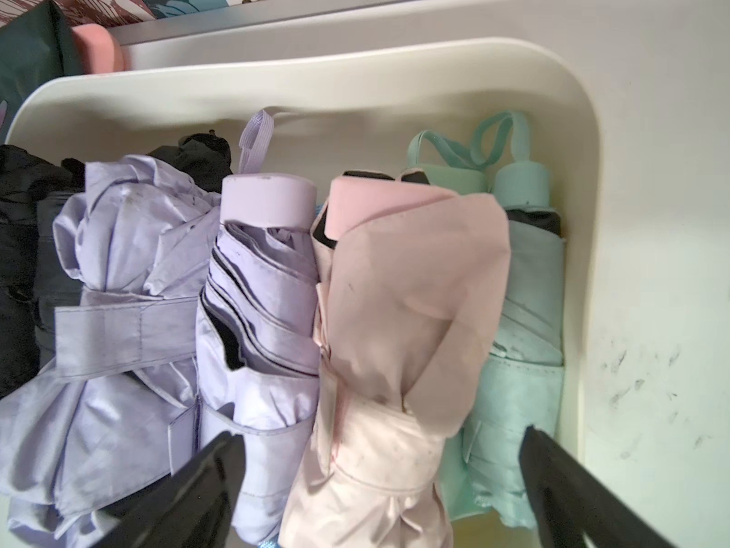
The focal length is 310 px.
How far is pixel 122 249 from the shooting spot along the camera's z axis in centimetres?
14.4

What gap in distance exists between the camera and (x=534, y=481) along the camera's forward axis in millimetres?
85

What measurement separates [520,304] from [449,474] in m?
0.09

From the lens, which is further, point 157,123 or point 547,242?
point 157,123

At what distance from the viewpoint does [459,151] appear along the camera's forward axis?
18.7 cm

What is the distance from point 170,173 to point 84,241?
4.6cm

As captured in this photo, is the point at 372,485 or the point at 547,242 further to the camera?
the point at 547,242

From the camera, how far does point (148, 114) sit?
0.734 ft

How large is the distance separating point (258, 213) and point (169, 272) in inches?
2.06

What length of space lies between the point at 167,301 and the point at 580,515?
0.564ft

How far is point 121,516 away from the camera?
0.14 m

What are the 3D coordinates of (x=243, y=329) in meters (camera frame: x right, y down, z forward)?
(-0.052, 0.023, 0.137)

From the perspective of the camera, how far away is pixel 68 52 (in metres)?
0.30

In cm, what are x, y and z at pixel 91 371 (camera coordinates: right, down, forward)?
(-11.7, 3.9, 13.9)

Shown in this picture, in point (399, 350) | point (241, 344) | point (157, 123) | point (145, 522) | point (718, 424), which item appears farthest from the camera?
point (157, 123)

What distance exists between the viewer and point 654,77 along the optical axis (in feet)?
0.60

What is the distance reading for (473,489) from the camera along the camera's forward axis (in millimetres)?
152
